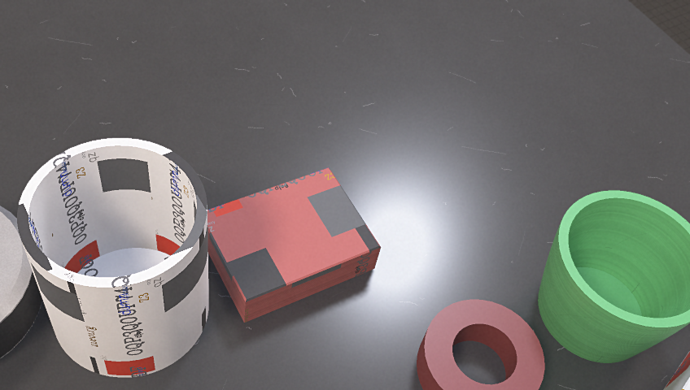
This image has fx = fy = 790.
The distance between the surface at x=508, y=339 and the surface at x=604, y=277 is 8.4 cm.
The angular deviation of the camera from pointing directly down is 38 deg.
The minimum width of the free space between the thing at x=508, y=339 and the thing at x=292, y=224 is 4.5 cm.
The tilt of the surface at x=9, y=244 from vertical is 90 deg.
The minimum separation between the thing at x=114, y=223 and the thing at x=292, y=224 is 0.9 cm.
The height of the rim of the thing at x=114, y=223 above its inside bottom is 8.3 cm.
